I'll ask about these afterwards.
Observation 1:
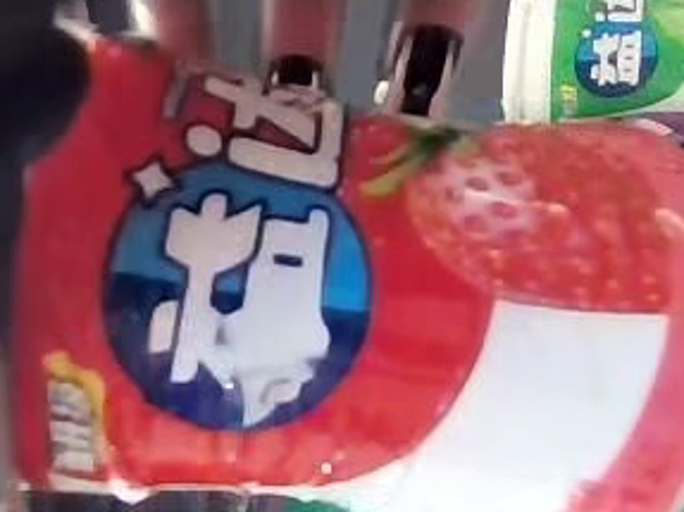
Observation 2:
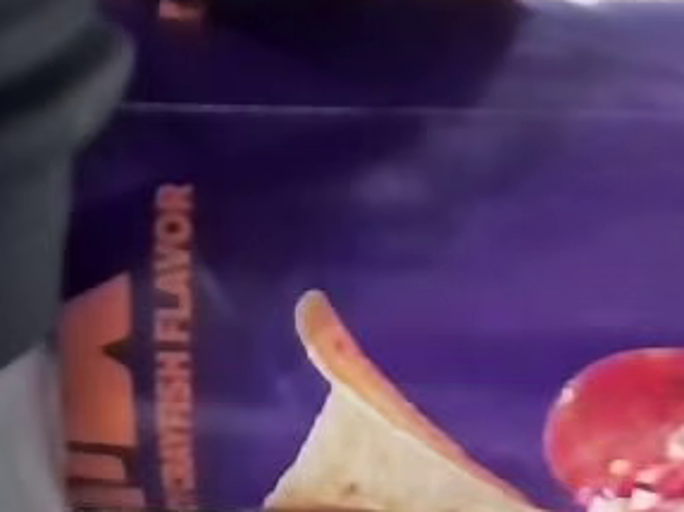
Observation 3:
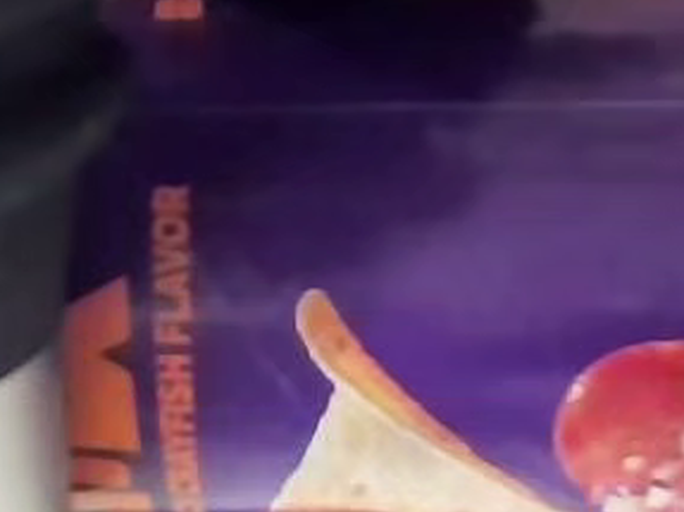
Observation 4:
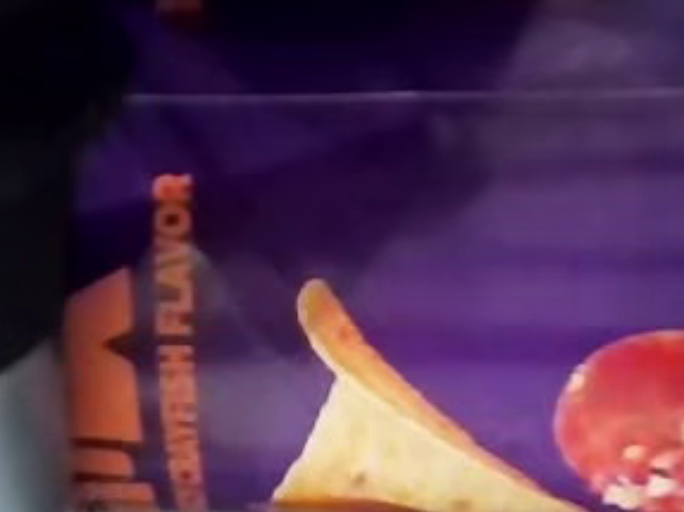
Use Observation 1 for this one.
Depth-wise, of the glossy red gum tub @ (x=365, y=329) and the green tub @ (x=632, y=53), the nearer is the glossy red gum tub.
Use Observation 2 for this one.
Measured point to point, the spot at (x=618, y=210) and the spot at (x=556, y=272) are 0.9 cm apart.
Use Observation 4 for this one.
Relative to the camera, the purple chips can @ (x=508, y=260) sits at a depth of 7.6 cm.
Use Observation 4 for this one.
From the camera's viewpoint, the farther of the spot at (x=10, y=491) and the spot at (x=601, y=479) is the spot at (x=601, y=479).
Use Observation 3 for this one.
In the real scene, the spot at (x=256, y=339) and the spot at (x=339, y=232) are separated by 1.4 cm, point to point.
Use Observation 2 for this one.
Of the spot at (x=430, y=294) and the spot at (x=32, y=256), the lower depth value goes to the spot at (x=32, y=256).
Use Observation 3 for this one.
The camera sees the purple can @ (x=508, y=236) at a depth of 7.5 cm.
